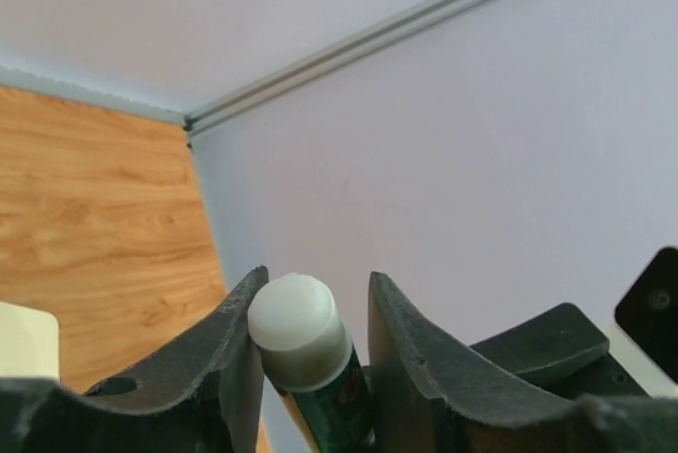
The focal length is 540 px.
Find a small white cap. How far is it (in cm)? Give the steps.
Position in the image: (297, 328)
Edge pixels: (277, 280), (319, 385)
Apparent span = √((319 − 277)² + (385 − 280)²) = 113 px
Actual span ≈ 2.5 cm
Distance from the camera = focal length × actual span / apparent span = 540 × 2.5 / 113 = 11.9 cm
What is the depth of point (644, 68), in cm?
66.4
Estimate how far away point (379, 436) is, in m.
0.132
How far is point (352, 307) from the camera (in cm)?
82.1
